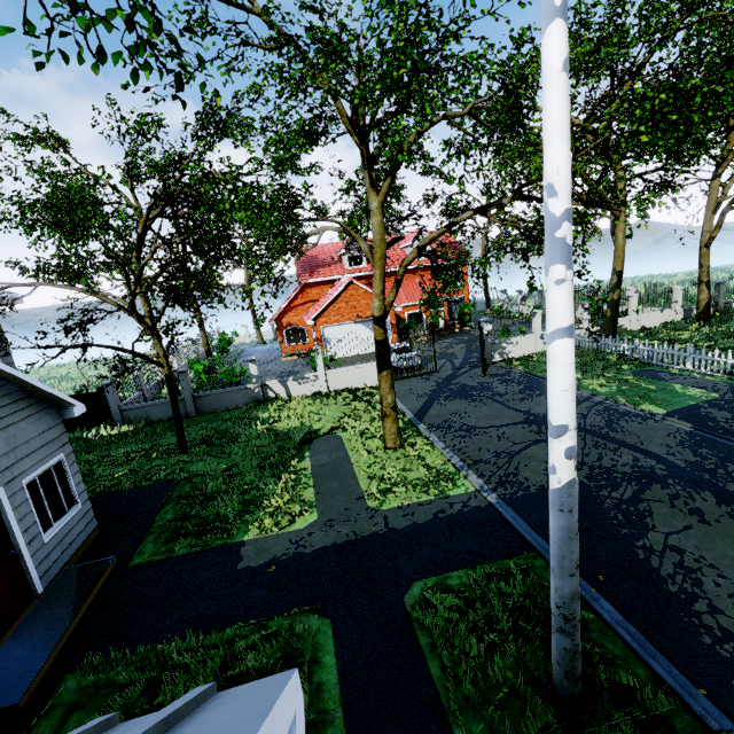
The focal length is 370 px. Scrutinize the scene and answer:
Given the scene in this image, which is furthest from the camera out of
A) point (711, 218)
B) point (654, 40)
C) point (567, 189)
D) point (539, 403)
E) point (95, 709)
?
point (711, 218)

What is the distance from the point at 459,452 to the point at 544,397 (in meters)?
5.71

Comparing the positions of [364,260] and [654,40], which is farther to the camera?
[364,260]

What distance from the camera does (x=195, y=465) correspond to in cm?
1250

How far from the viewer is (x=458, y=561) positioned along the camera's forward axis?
6.94 m

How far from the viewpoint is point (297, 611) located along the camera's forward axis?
6195 mm

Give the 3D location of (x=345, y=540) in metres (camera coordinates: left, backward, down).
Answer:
(0.45, -7.87, 3.72)

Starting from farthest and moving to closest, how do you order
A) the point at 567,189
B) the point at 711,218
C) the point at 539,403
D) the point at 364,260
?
the point at 364,260 → the point at 711,218 → the point at 539,403 → the point at 567,189

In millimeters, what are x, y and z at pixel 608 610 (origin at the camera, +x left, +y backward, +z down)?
(-3754, -5707, 3790)

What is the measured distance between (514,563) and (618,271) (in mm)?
19835

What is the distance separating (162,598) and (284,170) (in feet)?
78.0

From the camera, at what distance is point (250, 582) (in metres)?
6.99

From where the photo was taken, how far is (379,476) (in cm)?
1034

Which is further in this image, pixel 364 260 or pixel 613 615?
pixel 364 260

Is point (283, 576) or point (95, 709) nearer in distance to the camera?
point (95, 709)

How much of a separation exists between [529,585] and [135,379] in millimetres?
21403

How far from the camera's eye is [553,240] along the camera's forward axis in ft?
11.0

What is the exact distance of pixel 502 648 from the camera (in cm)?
515

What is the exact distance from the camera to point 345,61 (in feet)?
27.7

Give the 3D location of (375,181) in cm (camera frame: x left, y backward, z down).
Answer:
(-26, -1105, -558)

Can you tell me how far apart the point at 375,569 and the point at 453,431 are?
263 inches

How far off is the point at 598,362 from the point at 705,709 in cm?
1522

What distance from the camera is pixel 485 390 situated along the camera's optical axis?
16.6m
